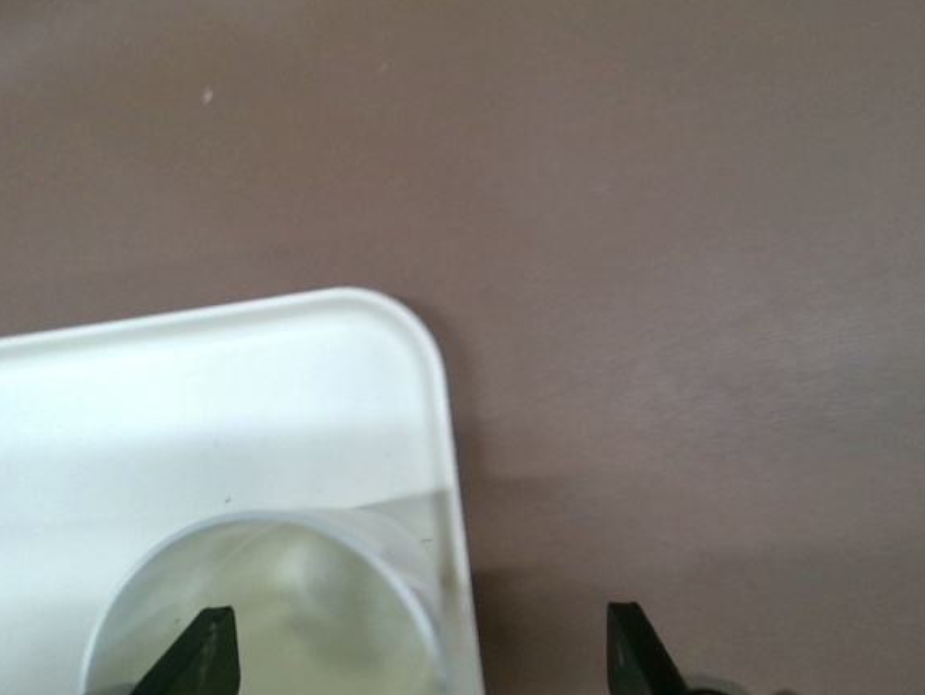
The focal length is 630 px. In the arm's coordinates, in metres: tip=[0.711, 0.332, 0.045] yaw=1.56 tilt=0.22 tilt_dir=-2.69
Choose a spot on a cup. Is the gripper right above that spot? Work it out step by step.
Cup: at (331, 590)
Going straight down, the gripper lands at: (438, 584)
Gap right in the picture: about -0.036 m
Gap up in the picture: about -0.004 m
Picture right, in the arm's axes = (cos(yaw), sin(yaw)) = (cos(1.56), sin(1.56)) = (0.011, 1.000)
Picture up, in the arm's axes = (-sin(yaw), cos(yaw)) = (-1.000, 0.011)
Move = gap right * picture right + gap up * picture up = -0.036 * (0.011, 1.000) + (-0.004) * (-1.000, 0.011) = (0.004, -0.036) m
Goal = tip + move = (0.711, 0.332) + (0.004, -0.036) = (0.715, 0.296) m
Distance to move = sqrt(0.004^2 + (-0.036)^2) = 0.036 m
Lined up (within 0.02 m)? 0.036 >= 0.02, so no
